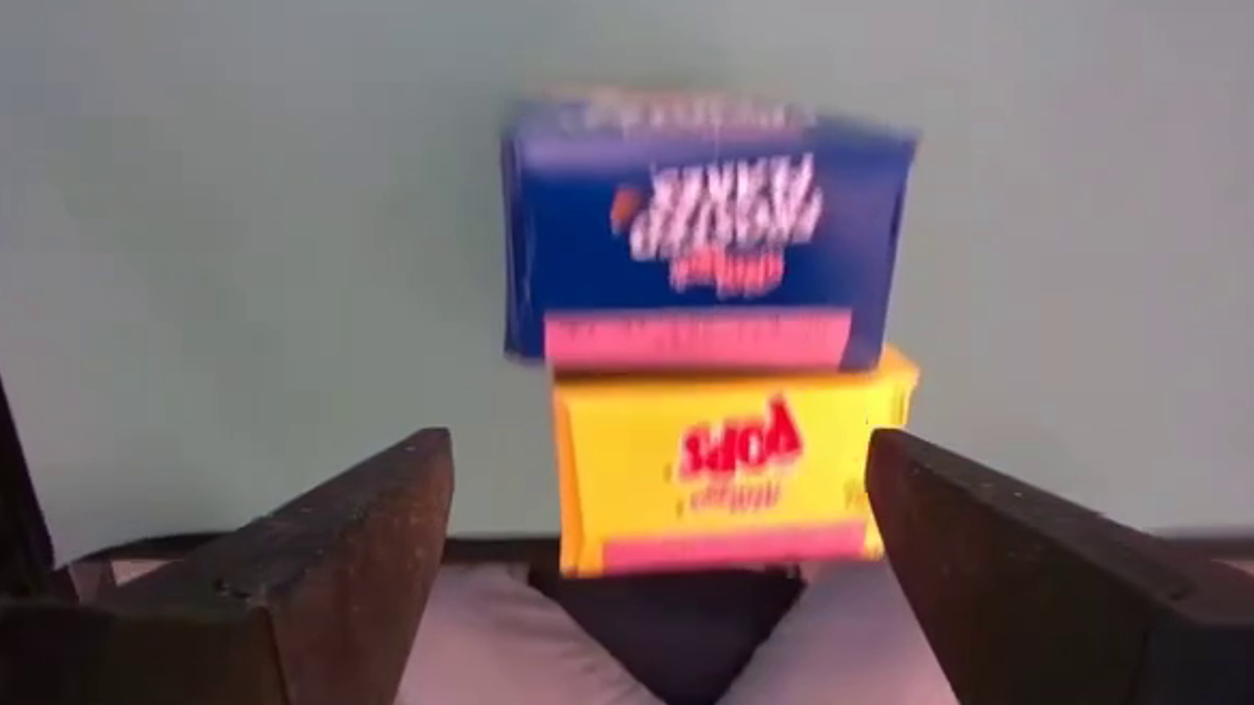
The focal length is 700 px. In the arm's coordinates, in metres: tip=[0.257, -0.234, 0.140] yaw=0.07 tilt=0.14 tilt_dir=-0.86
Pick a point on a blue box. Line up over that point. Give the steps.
Blue box: at (706, 228)
Spot straight below the gripper: (636, 354)
Gap right in the picture ~ 0.013 m
Gap up in the picture ~ 0.026 m
Picture right, in the arm's axes = (cos(yaw), sin(yaw)) = (cos(0.07), sin(0.07)) = (0.998, 0.070)
Picture up, in the arm's axes = (-sin(yaw), cos(yaw)) = (-0.070, 0.998)
Move = gap right * picture right + gap up * picture up = 0.013 * (0.998, 0.070) + 0.026 * (-0.070, 0.998) = (0.011, 0.027) m
New position = tip + move = (0.257, -0.234) + (0.011, 0.027) = (0.268, -0.207) m
Distance to move = sqrt(0.011**2 + 0.027**2) = 0.029 m
Already lined up (within 0.02 m)? 0.029 >= 0.02, so no
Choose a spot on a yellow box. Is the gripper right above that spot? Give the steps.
Yellow box: at (734, 461)
Spot straight below the gripper: (636, 354)
Gap right in the picture ~ 0.020 m
Gap up in the picture ~ -0.020 m
Picture right, in the arm's axes = (cos(yaw), sin(yaw)) = (cos(0.07), sin(0.07)) = (0.998, 0.070)
Picture up, in the arm's axes = (-sin(yaw), cos(yaw)) = (-0.070, 0.998)
Move = gap right * picture right + gap up * picture up = 0.020 * (0.998, 0.070) + (-0.020) * (-0.070, 0.998) = (0.021, -0.019) m
New position = tip + move = (0.257, -0.234) + (0.021, -0.019) = (0.278, -0.253) m
Distance to move = sqrt(0.021**2 + (-0.019)**2) = 0.028 m
Lined up (within 0.02 m)? 0.028 >= 0.02, so no
